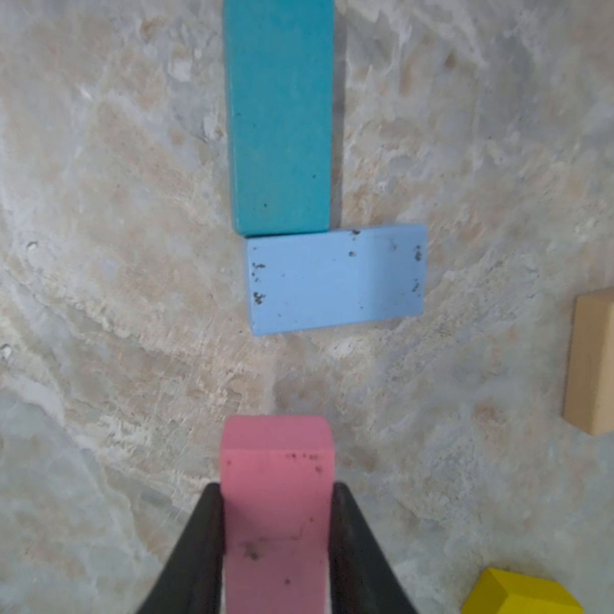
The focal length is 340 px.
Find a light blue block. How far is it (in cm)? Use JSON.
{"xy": [334, 278], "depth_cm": 11.1}
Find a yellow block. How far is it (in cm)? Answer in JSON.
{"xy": [504, 593], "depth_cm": 17.4}
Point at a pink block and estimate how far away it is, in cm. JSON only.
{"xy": [276, 451], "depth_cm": 8.5}
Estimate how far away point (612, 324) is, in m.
0.143
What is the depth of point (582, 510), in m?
0.192
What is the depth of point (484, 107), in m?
0.123
